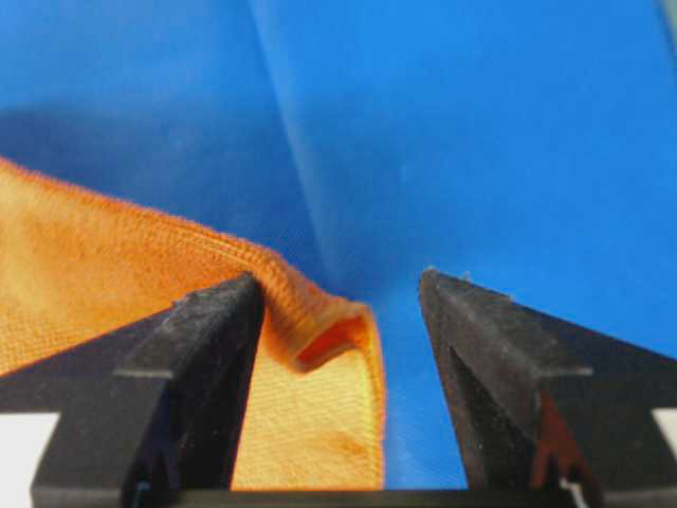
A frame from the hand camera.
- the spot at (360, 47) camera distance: 27.7 centimeters
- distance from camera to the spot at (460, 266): 26.5 centimeters
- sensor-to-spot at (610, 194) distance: 28.2 centimeters
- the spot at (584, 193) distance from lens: 28.0 centimeters
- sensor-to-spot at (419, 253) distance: 26.3 centimeters
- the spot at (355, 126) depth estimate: 27.0 centimeters
